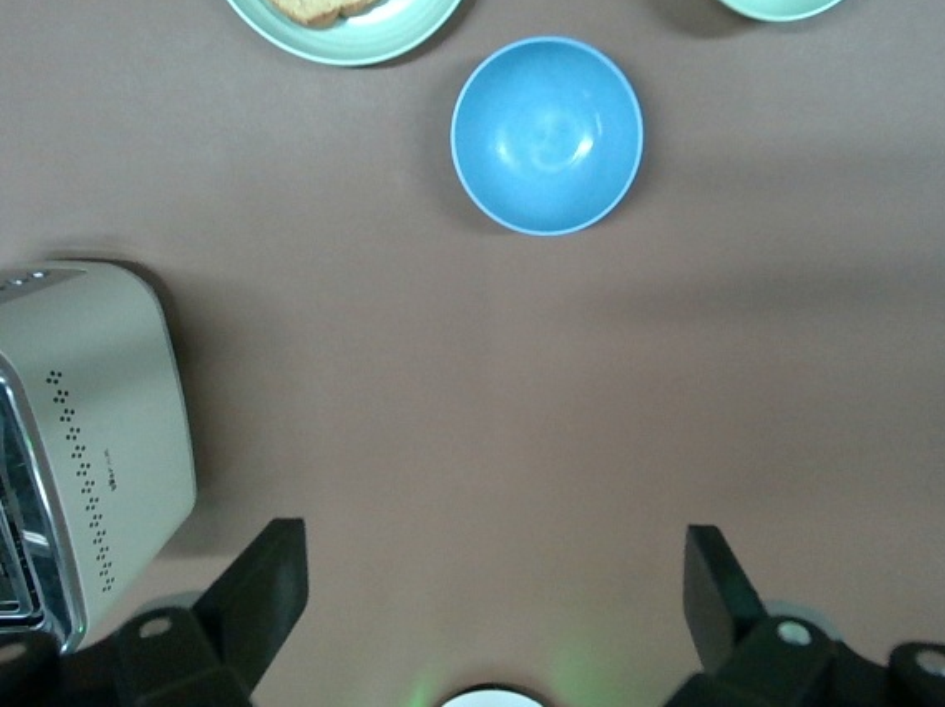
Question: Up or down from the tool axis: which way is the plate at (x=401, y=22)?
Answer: Up.

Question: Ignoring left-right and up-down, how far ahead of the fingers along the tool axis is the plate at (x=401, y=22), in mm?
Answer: 330 millimetres.

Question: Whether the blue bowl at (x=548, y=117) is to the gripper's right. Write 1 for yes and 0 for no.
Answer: 1

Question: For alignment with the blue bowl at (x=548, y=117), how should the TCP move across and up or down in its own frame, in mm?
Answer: 19 millimetres right / 185 millimetres up.

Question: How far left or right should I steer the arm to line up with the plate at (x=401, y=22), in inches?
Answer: 3.6 inches left.

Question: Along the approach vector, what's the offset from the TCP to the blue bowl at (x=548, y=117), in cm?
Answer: 34.7 centimetres.

